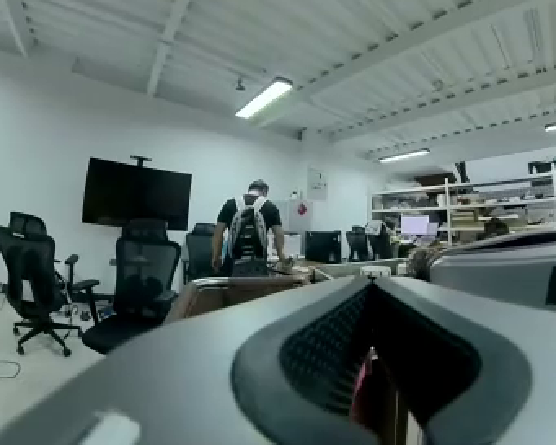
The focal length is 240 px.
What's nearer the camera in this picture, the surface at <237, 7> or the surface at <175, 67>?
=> The surface at <237, 7>
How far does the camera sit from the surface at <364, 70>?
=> 2.30 m
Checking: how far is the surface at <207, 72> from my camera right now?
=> 3.09 m
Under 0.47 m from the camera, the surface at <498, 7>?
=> No
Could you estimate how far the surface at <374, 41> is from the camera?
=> 1.99 m
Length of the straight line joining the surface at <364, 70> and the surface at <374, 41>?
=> 0.37 m
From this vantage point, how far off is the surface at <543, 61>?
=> 1.36 m
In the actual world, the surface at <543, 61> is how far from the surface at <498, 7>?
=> 1.50 m
